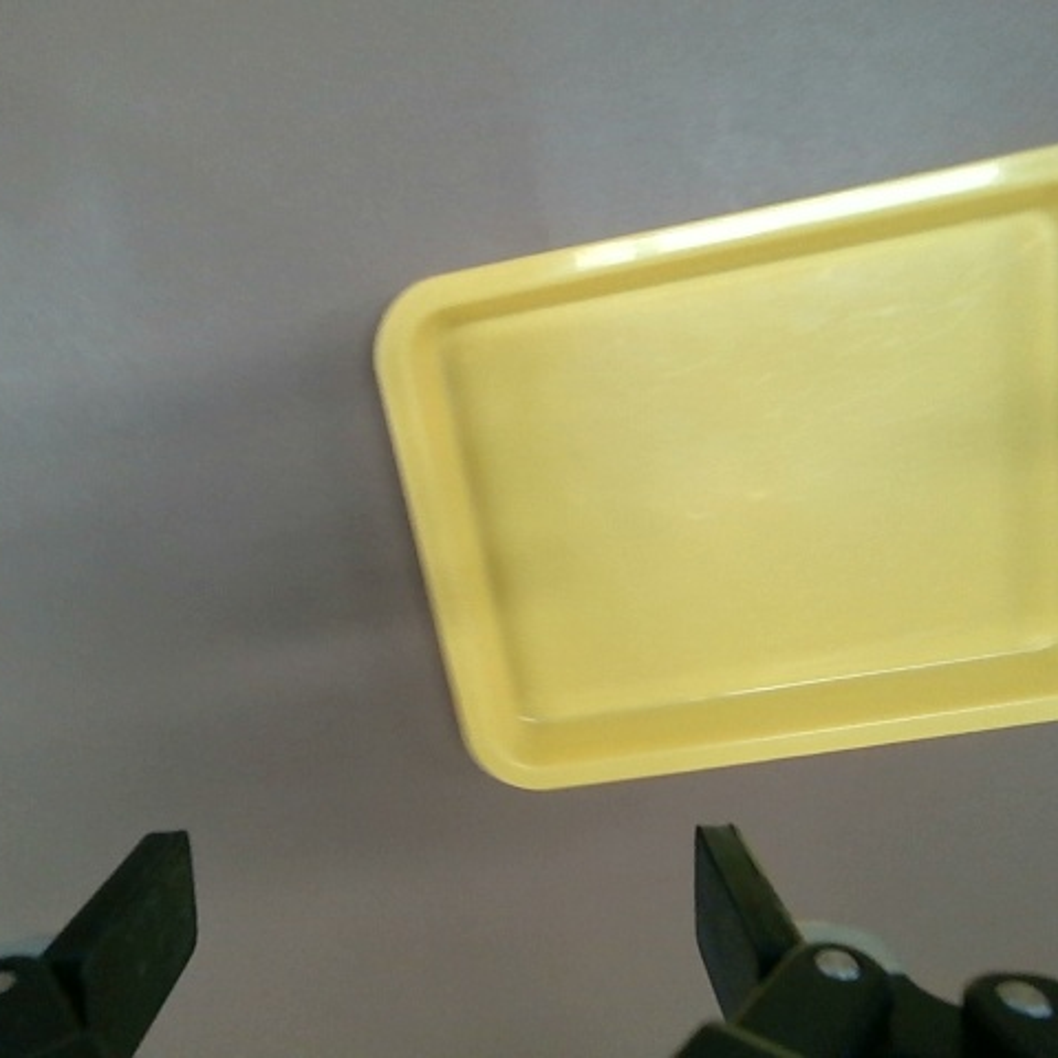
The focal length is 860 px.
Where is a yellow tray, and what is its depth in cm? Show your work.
Pixel: (783, 479)
Opposite edges: (751, 212), (863, 743)
Size in the image = √((863 − 751)² + (743 − 212)²) = 543 px
Physical size ≈ 26.1 cm
Depth = focal length × physical size ÷ size in the image = 860 × 26.1 ÷ 543 = 41.3 cm
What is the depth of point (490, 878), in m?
0.502
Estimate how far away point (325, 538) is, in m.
0.445
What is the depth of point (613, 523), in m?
0.430
